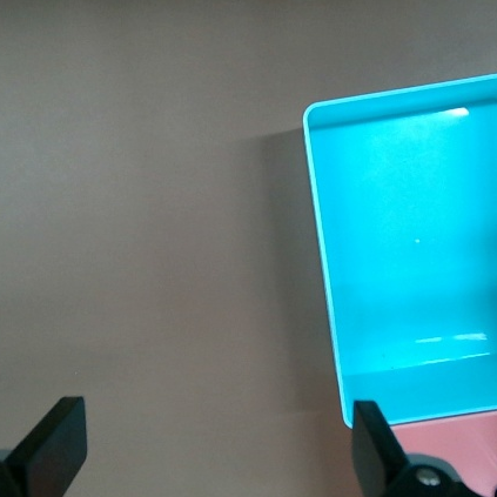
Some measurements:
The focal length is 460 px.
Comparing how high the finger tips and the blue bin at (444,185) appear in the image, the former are lower.
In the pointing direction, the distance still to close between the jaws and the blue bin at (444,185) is 37.1 centimetres.
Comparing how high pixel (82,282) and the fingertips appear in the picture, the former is higher.
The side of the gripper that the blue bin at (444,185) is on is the right.
